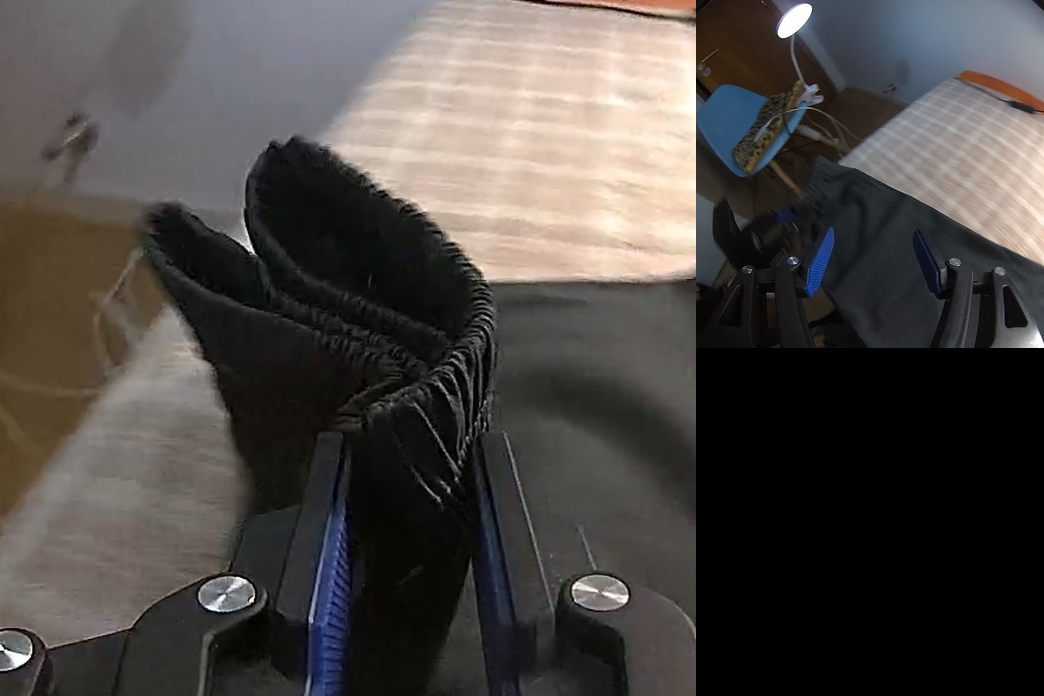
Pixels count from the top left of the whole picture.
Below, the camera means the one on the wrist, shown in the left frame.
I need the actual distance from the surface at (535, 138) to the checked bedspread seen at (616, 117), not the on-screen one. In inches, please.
2.0 in.

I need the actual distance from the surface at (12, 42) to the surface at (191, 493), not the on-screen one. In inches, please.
31.3 in.

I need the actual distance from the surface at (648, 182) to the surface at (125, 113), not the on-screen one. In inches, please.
26.0 in.

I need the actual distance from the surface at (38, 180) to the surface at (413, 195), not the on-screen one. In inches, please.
29.9 in.

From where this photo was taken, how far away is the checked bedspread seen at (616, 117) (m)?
0.325 m.

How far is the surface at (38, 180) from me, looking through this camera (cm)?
88.5 cm.

